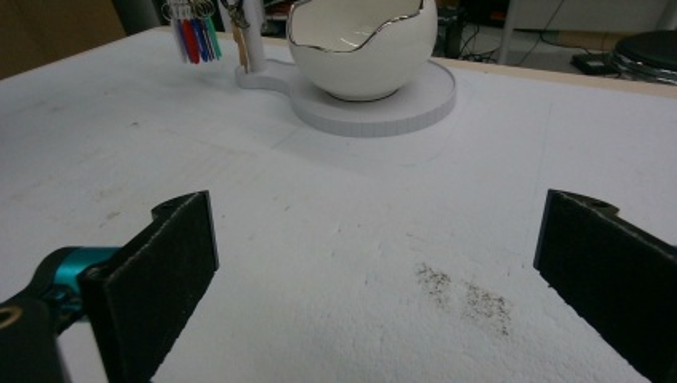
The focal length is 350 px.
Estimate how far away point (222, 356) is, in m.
0.164
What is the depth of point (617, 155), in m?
0.258
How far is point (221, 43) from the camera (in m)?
0.538
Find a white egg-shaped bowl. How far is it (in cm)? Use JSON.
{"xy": [347, 26], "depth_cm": 35.5}
